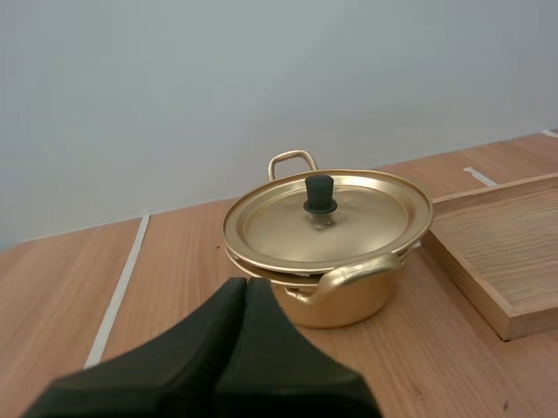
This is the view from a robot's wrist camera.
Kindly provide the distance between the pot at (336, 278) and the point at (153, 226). 13.1 in.
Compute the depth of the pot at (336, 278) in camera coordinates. 7.7 in.
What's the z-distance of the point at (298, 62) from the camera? 16.3 in.
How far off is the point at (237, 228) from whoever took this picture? 10.9 in.
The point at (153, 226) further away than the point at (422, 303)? Yes.
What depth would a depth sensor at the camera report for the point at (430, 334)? 9.9 in.
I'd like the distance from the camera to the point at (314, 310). 9.6 in.
